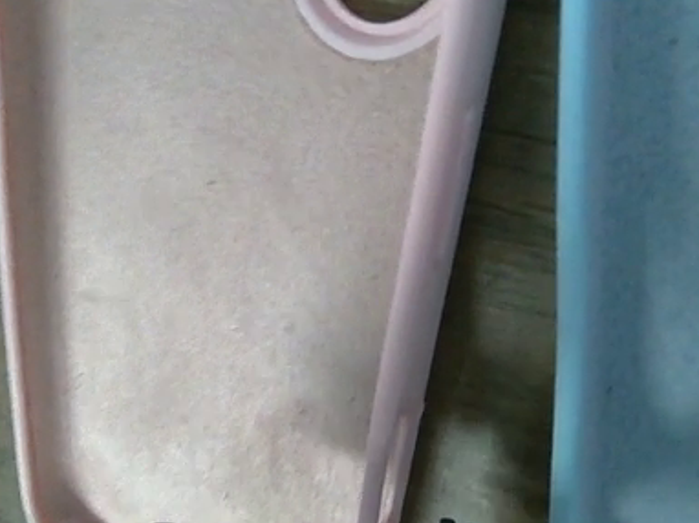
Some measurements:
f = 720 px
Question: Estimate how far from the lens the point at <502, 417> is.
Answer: Approximately 96 millimeters.

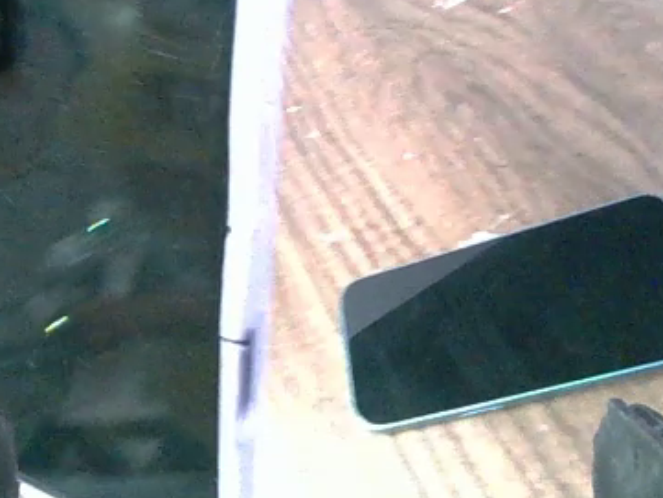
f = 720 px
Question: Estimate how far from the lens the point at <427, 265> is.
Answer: Approximately 325 millimeters.

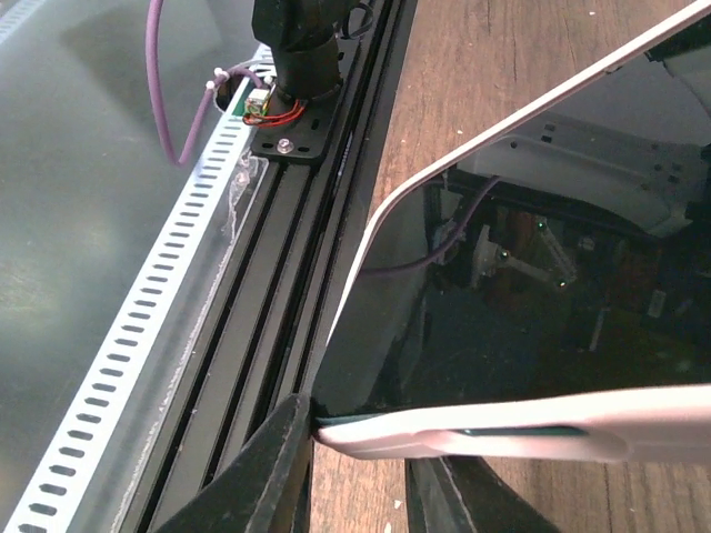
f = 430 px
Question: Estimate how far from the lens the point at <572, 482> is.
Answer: Approximately 256 millimeters.

